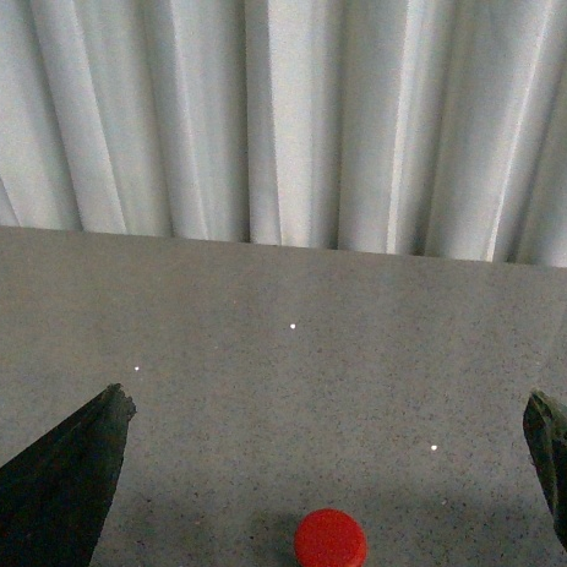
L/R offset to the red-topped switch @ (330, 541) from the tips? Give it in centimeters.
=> 1.6 cm to the right
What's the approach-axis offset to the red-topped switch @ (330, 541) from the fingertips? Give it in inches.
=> 2.5 in
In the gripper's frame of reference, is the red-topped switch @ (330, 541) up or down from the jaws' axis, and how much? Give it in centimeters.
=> 14.4 cm down
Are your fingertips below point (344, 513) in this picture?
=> no
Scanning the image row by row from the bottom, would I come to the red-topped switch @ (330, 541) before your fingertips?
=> yes
